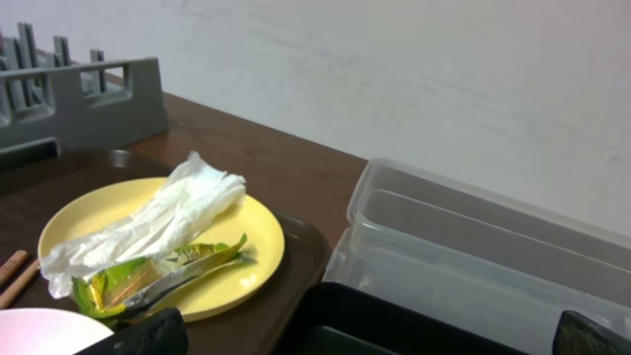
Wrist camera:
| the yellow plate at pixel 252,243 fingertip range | 29.1 cm |
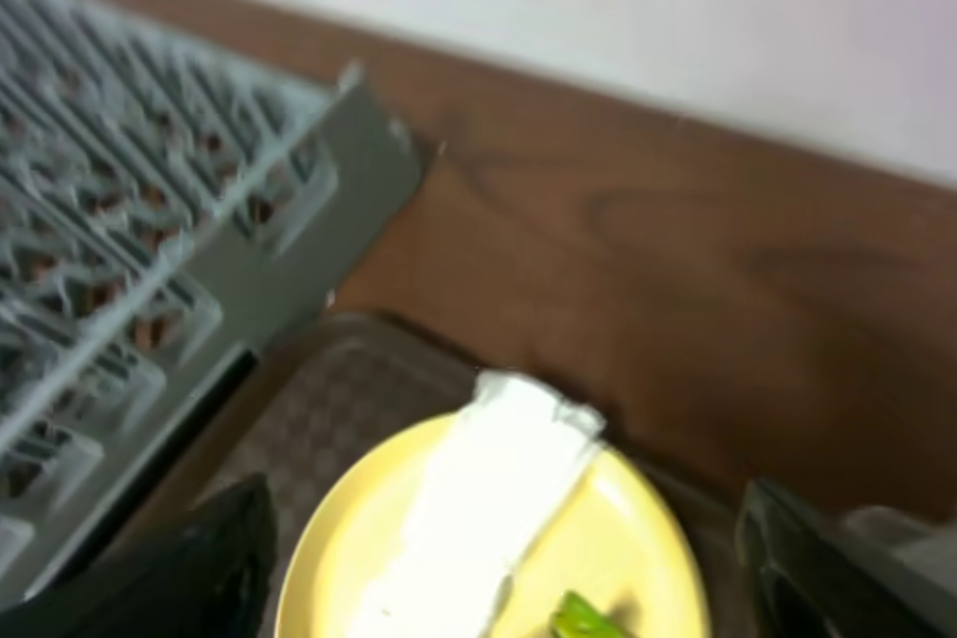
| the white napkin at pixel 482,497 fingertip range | 18.0 cm |
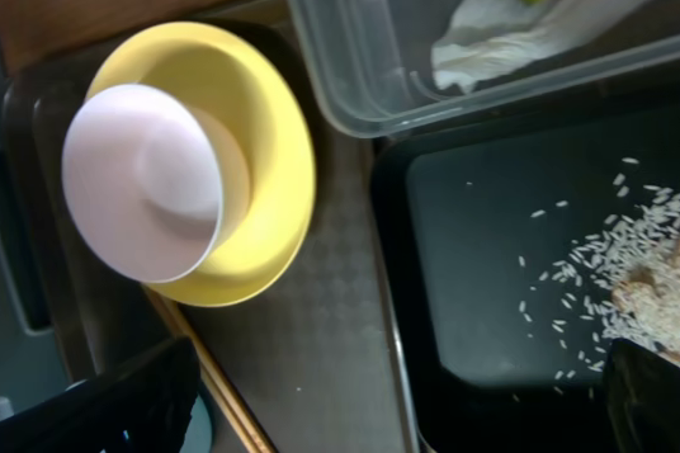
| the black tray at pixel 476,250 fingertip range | 16.4 cm |
